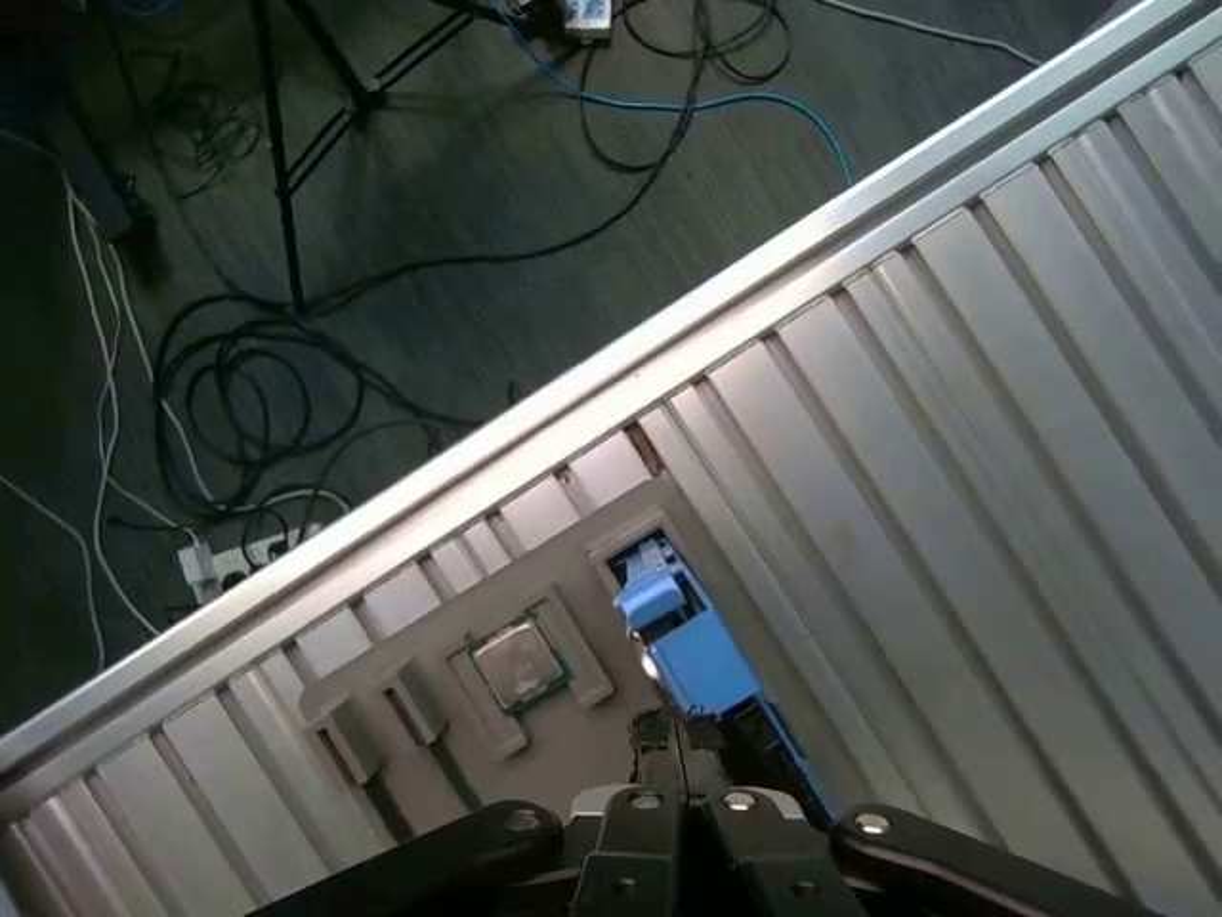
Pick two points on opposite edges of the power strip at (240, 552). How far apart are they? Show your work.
Real size ≈ 16.2 cm
Edge pixels: (185, 580), (281, 533)
Size in the image = √((281 − 185)² + (580 − 533)²) = 107 px
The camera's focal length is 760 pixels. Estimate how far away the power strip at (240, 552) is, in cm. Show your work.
Depth = focal length × real size / size in the image = 760 × 16.2 / 107 = 115.1 cm
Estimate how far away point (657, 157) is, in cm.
120.1
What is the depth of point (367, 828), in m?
0.364
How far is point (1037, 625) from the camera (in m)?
0.363
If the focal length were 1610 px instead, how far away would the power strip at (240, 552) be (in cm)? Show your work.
Depth = focal length × real size / size in the image = 1610 × 16.2 / 107 = 243.8 cm
